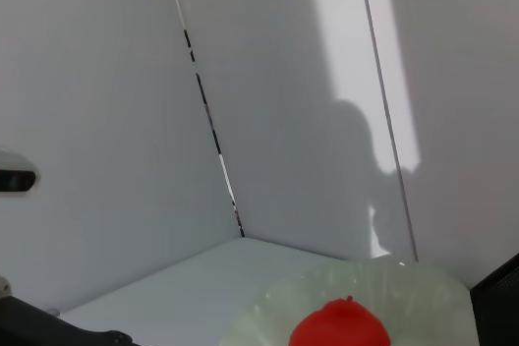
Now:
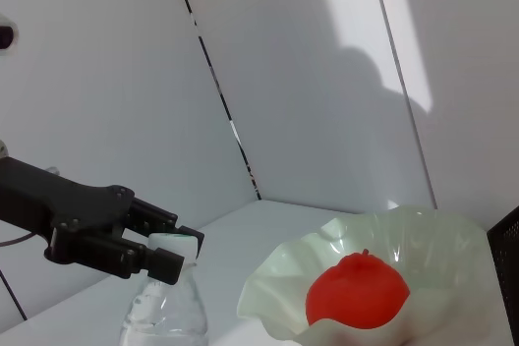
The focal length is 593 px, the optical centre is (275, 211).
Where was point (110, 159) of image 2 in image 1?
[100, 188]
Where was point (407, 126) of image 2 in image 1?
[394, 179]
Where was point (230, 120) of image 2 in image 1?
[219, 154]
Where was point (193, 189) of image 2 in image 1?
[179, 222]
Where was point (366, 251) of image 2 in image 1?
[350, 297]
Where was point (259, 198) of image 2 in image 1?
[243, 235]
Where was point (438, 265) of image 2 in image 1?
[418, 317]
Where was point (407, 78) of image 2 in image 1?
[397, 134]
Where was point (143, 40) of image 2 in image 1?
[143, 76]
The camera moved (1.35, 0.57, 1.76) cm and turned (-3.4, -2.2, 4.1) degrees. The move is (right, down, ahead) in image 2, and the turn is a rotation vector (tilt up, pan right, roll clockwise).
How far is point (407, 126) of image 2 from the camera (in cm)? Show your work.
In image 1: (394, 179)
Lens distortion: small
Without the rotation = (394, 179) rotated by (3.4, 2.2, -4.1) degrees = (415, 134)
Shift in x = 415 - 407 = 8 px, too small to triangulate
Estimated depth ~ 63.5 cm
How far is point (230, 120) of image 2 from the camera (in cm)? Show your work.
In image 1: (219, 154)
Lens distortion: small
Without the rotation = (219, 154) rotated by (3.4, 2.2, -4.1) degrees = (236, 122)
Shift in x = 236 - 230 = 6 px, too small to triangulate
Estimated depth ~ 96.5 cm
